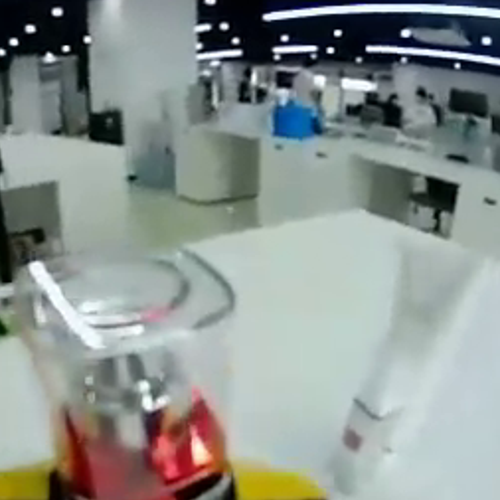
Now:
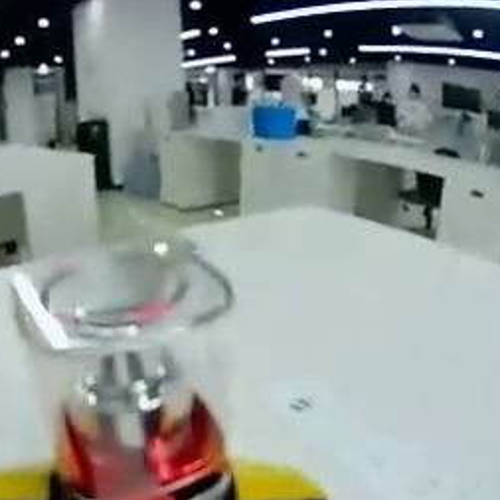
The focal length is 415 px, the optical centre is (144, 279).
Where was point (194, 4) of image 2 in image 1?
[209, 0]
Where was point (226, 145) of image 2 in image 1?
[244, 142]
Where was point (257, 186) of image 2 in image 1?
[276, 184]
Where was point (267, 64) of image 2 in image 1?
[274, 59]
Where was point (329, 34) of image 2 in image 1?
[338, 34]
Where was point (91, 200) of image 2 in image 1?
[123, 191]
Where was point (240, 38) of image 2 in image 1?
[249, 34]
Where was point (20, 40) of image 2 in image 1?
[31, 28]
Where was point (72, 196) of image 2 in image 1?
[103, 187]
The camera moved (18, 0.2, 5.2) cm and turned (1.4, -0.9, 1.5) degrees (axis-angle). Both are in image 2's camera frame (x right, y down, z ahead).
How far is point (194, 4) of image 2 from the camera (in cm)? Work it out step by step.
In image 1: (209, 0)
Lens distortion: too large to triangulate
Depth ≈ 467.1 cm
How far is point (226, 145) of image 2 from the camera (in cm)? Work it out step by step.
In image 1: (244, 142)
Lens distortion: too large to triangulate
Depth ≈ 361.2 cm
